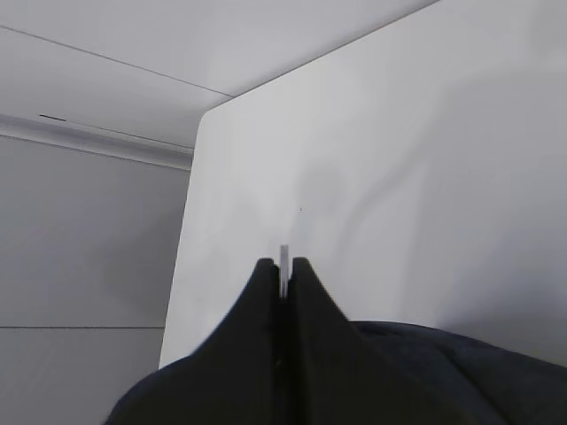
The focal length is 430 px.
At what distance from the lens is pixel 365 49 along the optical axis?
0.366 m

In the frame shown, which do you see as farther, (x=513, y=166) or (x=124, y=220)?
(x=124, y=220)

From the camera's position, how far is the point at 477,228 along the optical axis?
0.247 m

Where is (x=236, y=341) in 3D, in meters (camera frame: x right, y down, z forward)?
(-0.009, 0.026, 0.079)

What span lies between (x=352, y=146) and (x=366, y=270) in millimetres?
104

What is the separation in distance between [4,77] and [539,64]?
668 mm

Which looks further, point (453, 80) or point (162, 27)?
point (162, 27)

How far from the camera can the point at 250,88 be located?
1.906 feet

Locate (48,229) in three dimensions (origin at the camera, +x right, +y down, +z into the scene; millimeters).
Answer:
(-467, 66, 863)

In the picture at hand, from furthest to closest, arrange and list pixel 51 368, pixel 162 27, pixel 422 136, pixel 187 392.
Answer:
pixel 51 368 > pixel 162 27 > pixel 422 136 > pixel 187 392

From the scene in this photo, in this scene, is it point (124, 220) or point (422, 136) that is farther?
point (124, 220)

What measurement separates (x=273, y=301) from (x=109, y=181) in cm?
90.0

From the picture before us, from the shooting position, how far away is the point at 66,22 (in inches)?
17.88

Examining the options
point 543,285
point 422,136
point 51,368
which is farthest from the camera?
point 51,368

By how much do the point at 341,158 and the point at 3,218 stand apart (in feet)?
2.433

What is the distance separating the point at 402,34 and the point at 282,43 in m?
0.164

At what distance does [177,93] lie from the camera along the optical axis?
2.049 feet

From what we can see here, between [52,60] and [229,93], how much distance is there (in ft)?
0.733

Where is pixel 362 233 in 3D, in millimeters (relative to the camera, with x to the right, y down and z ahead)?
(58, 28, 328)

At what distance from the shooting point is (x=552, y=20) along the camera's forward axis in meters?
0.229

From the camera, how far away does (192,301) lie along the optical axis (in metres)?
0.605

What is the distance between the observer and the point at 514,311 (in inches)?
8.70

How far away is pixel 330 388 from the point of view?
64mm
